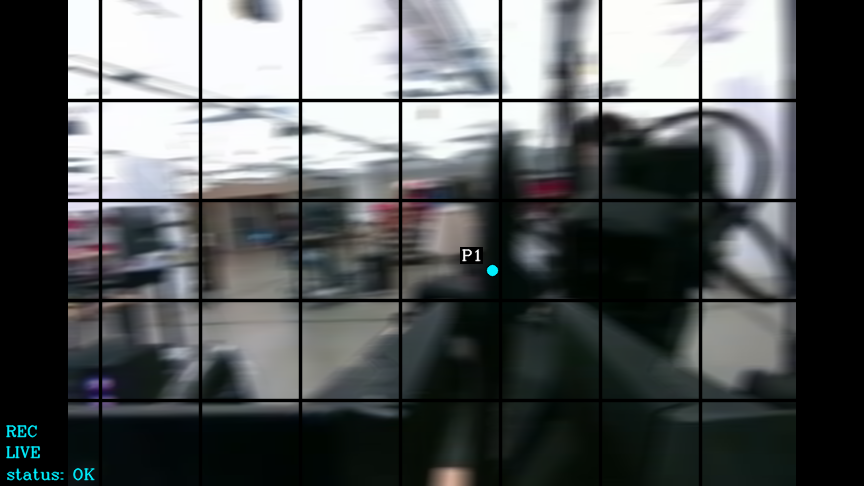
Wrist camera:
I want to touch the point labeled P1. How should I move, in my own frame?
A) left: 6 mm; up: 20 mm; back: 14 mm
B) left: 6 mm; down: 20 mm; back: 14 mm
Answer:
A
